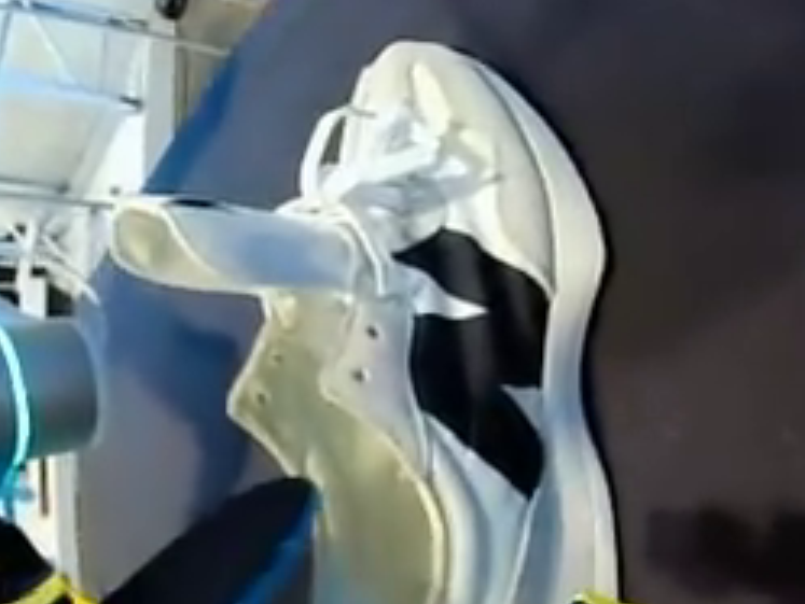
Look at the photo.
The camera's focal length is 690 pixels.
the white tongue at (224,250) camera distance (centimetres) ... 19.8
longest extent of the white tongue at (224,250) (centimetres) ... 8.9
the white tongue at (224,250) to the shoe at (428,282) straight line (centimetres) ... 7.6
